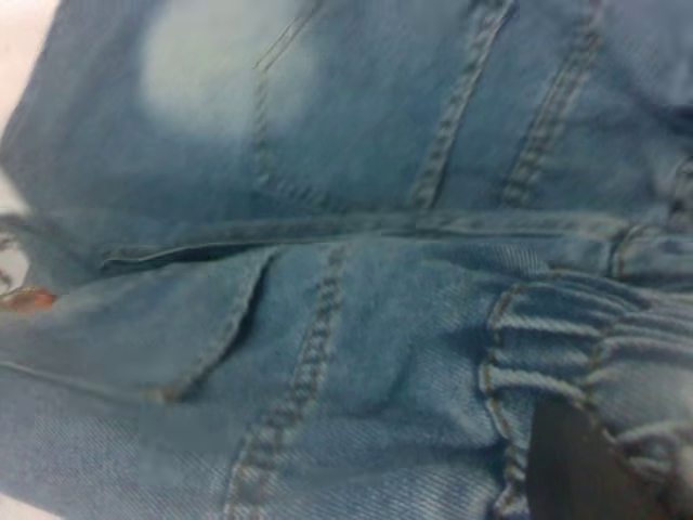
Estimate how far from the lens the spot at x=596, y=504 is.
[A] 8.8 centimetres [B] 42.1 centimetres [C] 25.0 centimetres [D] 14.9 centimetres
A
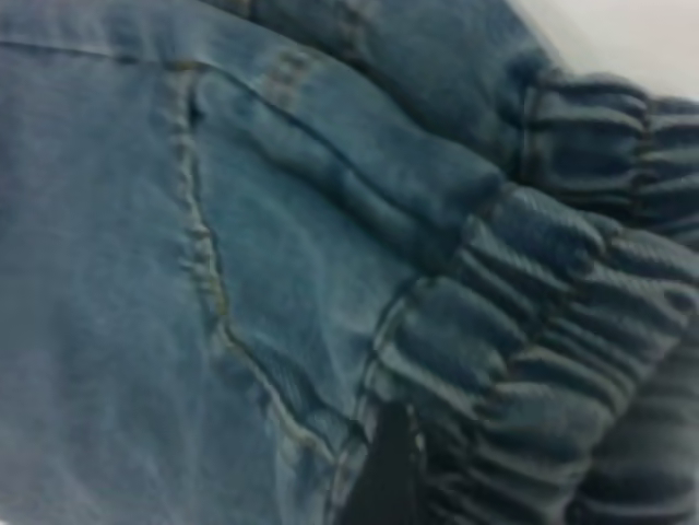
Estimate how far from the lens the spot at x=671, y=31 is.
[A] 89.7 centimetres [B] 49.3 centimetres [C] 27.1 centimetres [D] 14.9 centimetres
D
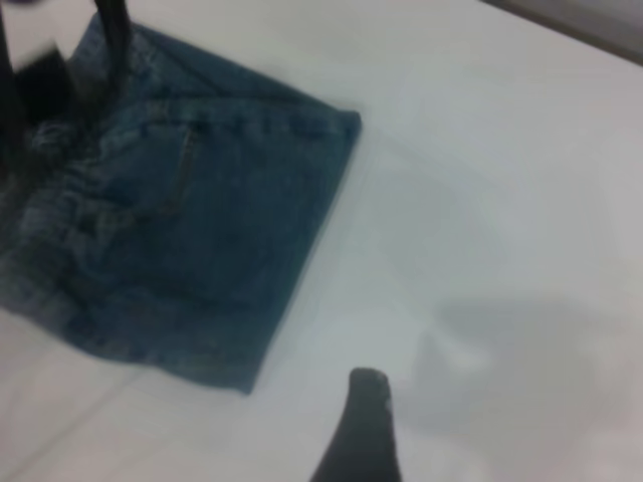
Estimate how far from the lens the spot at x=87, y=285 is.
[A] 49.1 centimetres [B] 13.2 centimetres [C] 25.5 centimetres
A
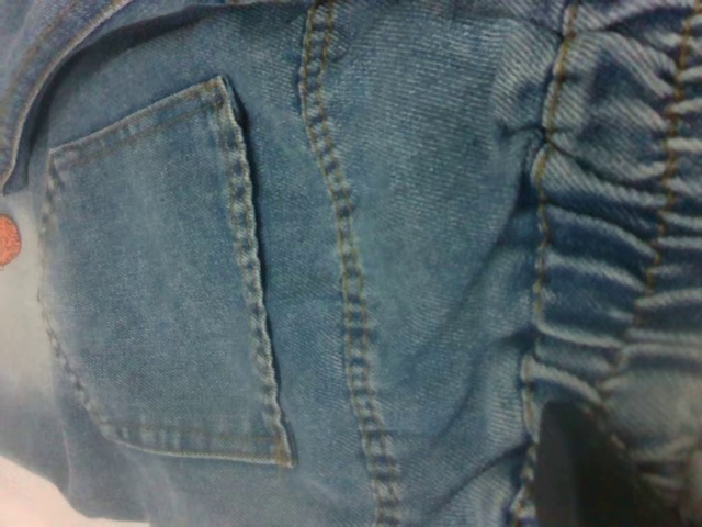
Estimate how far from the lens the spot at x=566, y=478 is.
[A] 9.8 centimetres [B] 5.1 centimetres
A
